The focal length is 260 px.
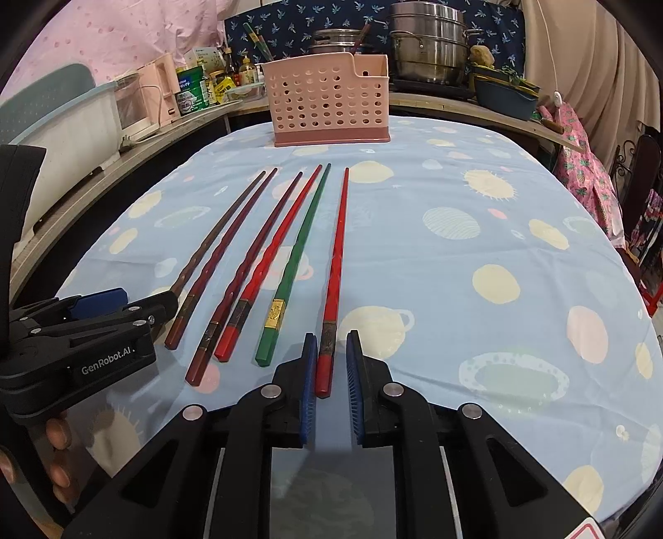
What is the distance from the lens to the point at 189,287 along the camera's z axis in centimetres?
16.9

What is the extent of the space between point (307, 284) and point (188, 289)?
0.297ft

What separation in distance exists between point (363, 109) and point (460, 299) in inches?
12.46

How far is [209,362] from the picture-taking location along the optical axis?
12.7 cm

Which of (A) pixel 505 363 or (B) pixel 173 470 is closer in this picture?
(B) pixel 173 470

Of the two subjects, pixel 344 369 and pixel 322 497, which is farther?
pixel 344 369

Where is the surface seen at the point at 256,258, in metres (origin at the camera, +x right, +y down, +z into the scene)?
(-0.056, -0.015, 0.182)

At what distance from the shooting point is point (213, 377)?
12.1 centimetres

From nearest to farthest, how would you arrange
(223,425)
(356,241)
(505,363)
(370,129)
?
(223,425) < (505,363) < (356,241) < (370,129)

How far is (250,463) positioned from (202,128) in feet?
2.46

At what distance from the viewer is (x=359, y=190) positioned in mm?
239

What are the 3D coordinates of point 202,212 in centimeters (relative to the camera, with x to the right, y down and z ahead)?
(-14.0, -7.1, 24.4)

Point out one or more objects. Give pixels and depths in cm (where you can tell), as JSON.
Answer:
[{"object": "green chopstick", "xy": [296, 257], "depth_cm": 17.7}, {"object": "pink patterned cloth", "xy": [588, 166]}]

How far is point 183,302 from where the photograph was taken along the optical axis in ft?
0.53

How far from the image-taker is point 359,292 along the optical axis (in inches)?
6.02

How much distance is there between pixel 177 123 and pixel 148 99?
0.543 feet

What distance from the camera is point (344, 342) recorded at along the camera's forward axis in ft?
0.43

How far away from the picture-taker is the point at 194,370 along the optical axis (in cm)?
12.1
